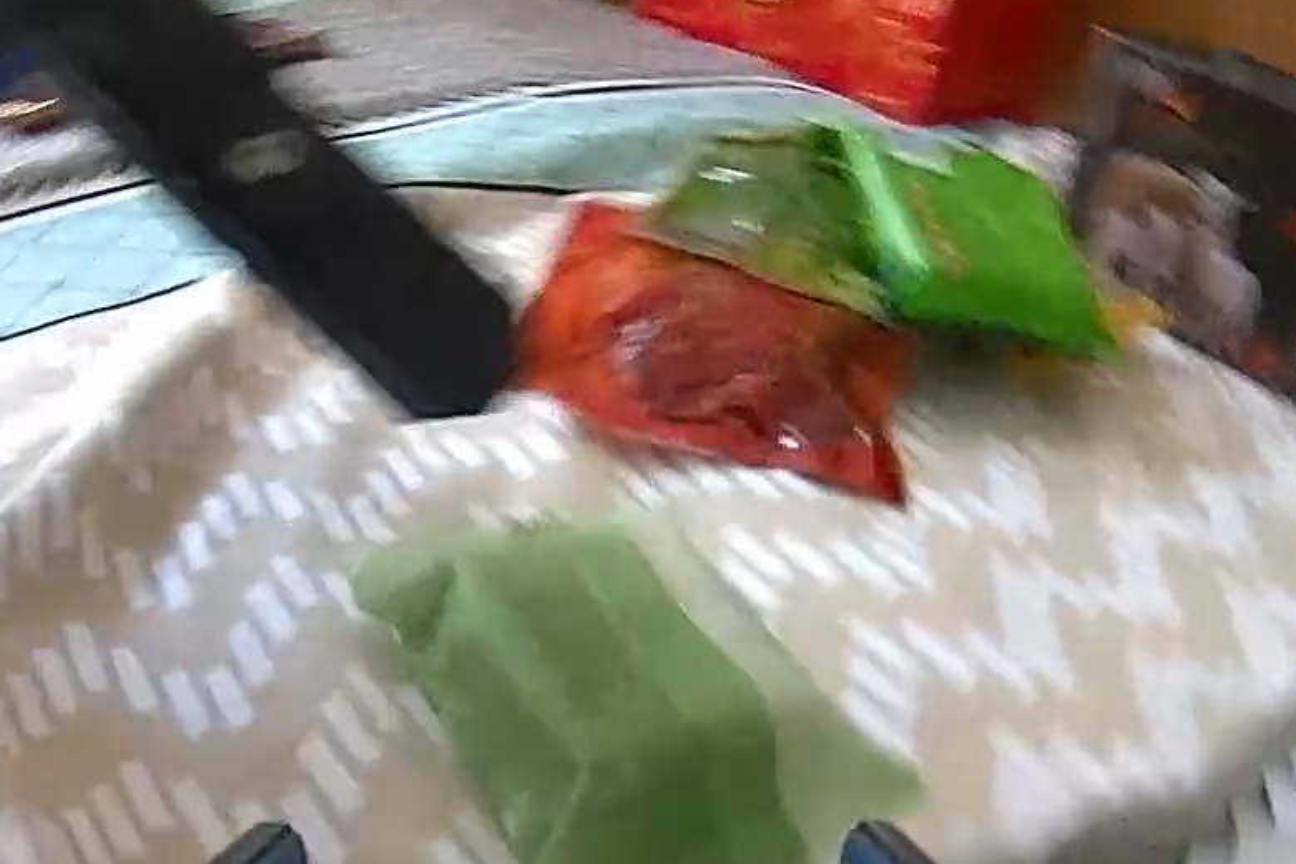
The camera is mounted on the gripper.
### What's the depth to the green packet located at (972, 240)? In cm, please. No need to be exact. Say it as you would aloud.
twenty-eight centimetres

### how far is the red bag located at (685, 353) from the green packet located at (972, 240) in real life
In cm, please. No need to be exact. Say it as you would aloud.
eight centimetres

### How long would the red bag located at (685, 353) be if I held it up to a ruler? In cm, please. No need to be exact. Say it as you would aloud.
nine centimetres

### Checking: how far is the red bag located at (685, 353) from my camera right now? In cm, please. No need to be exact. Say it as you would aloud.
twenty-six centimetres

